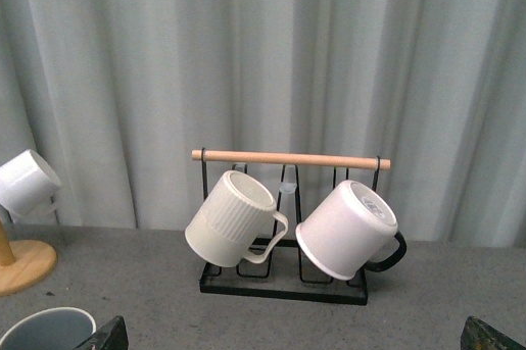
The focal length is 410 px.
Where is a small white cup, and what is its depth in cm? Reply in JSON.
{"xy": [24, 184], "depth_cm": 52.3}
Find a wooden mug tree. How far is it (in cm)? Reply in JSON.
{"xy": [10, 266], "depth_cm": 59.1}
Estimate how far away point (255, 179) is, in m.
0.56
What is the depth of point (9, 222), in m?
0.72
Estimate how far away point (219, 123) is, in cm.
60.8
